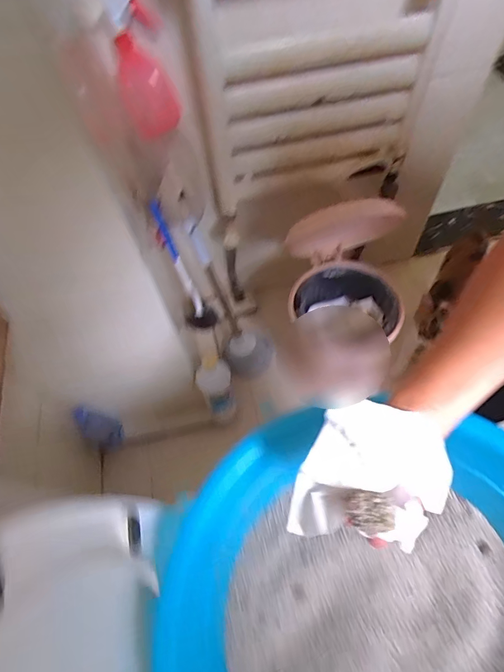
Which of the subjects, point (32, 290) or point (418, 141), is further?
point (418, 141)

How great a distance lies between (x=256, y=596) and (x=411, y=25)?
3.013 ft

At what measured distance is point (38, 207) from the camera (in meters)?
0.62

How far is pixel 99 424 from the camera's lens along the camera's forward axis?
965mm

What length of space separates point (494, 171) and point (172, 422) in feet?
5.95

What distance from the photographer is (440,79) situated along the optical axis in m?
0.75

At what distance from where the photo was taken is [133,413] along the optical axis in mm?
998

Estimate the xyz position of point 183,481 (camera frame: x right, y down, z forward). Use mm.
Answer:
(-189, 403, 1047)

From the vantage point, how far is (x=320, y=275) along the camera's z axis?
2.969ft

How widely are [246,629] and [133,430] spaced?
647mm

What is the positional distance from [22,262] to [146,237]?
0.23 meters

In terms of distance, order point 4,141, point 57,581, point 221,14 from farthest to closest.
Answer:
point 221,14
point 4,141
point 57,581

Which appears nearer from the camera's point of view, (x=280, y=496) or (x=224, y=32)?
(x=280, y=496)

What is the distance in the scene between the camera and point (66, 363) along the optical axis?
0.88 m

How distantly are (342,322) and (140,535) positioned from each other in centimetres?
80.3

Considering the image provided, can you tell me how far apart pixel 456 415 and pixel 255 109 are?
2.078ft

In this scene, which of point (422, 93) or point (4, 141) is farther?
point (422, 93)

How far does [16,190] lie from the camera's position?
58.2 centimetres

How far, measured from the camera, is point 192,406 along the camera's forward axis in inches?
40.78

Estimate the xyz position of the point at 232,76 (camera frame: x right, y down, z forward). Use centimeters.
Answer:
(-3.4, -44.3, 64.6)

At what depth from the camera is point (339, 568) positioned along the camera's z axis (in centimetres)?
46.7

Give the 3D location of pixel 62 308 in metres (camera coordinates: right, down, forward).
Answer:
(-0.407, -0.058, 0.815)

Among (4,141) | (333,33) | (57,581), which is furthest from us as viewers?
(333,33)
